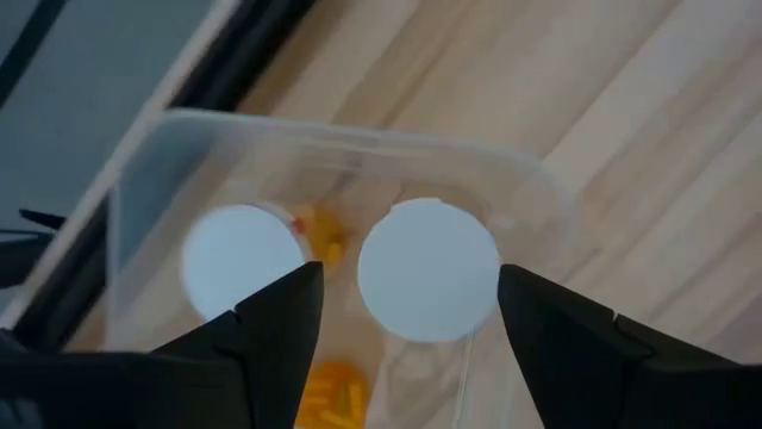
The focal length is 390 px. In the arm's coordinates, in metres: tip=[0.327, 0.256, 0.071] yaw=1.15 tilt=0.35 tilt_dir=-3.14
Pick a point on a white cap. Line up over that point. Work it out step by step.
White cap: at (430, 257)
Going straight down, the gripper lands at: (421, 279)
Offset right in the picture ≈ 0.003 m
Offset up in the picture ≈ 0.007 m
Picture right, in the arm's axes = (cos(yaw), sin(yaw)) = (cos(1.15), sin(1.15)) = (0.408, 0.913)
Picture up, in the arm's axes = (-sin(yaw), cos(yaw)) = (-0.913, 0.408)
Move = offset right × picture right + offset up × picture up = 0.003 × (0.408, 0.913) + 0.007 × (-0.913, 0.408) = (-0.005, 0.006) m
Target = tip + move = (0.327, 0.256) + (-0.005, 0.006) = (0.322, 0.262) m
Length of the move = √((-0.005)² + 0.006²) = 0.008 m
Lined up before the move (within 0.02 m)? 0.008 < 0.02, so yes
